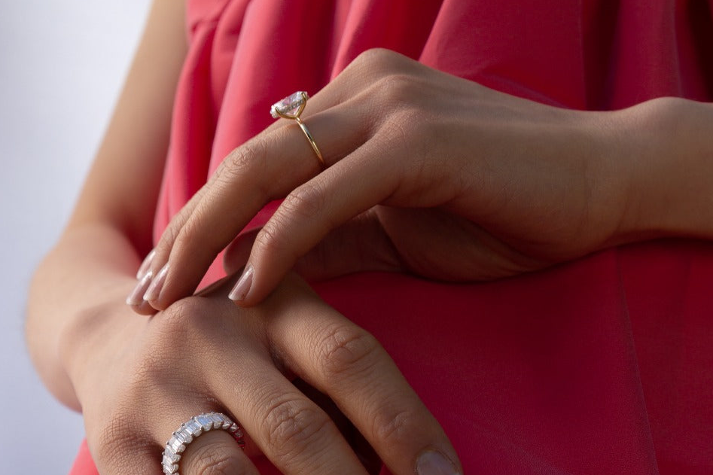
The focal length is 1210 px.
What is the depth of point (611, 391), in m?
0.292
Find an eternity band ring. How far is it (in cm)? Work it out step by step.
Location: (189, 437)
Edge pixels: (163, 469), (225, 415)
Size in the image = sqrt((225 - 163)^2 + (469 - 415)^2) = 82 px
Actual size: about 2.0 cm
Distance from the camera = focal length * actual size / size in the image = 1210 * 2.0 / 82 = 29.5 cm
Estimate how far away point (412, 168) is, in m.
0.291
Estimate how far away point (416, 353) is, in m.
0.308
